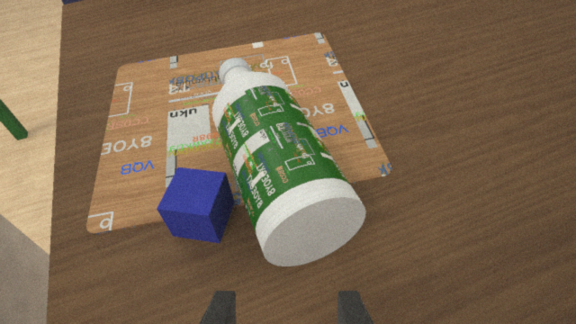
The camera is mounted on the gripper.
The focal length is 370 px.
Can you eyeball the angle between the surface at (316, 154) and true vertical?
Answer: 60 deg
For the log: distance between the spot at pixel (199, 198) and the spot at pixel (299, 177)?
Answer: 78 mm
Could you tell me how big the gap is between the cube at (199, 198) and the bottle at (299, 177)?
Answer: 5 mm
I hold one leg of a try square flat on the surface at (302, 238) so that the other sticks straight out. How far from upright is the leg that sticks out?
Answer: 90 deg
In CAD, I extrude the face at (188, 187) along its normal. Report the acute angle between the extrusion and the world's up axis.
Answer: 0 deg
